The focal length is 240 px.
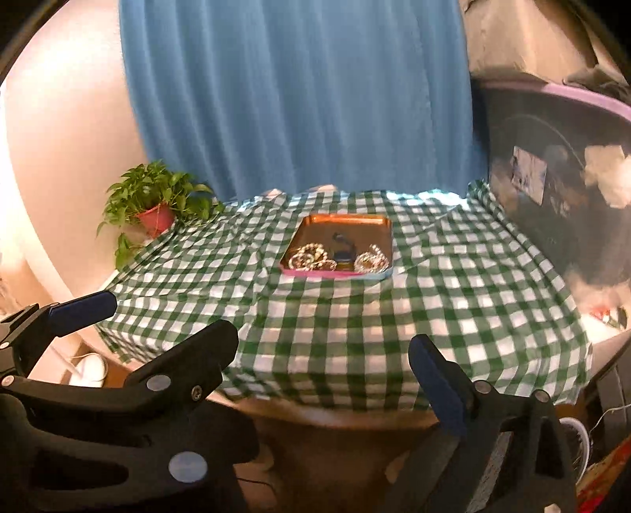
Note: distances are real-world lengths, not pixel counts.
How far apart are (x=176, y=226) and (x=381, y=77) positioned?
0.868 metres

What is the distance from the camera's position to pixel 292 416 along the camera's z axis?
0.659m

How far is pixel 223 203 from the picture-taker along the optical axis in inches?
35.11

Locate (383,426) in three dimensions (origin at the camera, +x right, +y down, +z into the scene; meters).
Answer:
(0.222, 0.510, 0.640)

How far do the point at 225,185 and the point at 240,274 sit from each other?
48.3 centimetres

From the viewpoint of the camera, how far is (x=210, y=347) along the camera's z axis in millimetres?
82

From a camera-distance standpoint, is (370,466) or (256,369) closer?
(256,369)

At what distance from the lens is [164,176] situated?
673mm

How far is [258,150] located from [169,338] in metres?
0.688

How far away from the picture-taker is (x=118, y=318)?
0.494m

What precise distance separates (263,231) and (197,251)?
213 millimetres

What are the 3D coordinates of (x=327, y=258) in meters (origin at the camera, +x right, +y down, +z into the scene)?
(0.030, -0.022, 0.557)

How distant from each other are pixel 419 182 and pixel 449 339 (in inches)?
21.82

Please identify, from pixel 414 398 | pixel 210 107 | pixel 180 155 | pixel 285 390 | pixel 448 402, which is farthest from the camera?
pixel 180 155

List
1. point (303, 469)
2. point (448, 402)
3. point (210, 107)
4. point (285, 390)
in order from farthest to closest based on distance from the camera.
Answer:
point (210, 107), point (303, 469), point (285, 390), point (448, 402)

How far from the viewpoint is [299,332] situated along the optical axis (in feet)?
1.349

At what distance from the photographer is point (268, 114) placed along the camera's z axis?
2.245 ft

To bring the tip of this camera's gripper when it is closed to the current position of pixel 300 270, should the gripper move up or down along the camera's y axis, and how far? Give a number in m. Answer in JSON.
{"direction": "up", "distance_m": 0.031}

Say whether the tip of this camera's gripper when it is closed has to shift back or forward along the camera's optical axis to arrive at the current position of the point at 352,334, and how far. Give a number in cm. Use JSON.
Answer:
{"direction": "forward", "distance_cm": 26.3}

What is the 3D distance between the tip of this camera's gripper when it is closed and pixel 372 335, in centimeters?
28.1

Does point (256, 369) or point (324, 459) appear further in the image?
point (324, 459)

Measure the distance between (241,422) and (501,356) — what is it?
0.601m

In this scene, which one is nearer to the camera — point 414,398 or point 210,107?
point 414,398

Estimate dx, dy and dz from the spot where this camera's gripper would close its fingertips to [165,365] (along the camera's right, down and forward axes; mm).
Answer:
(-48, -6, -68)

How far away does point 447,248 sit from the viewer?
20.45 inches

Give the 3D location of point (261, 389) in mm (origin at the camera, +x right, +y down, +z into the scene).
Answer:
(-107, 245, 441)

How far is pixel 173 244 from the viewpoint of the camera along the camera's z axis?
0.743 metres
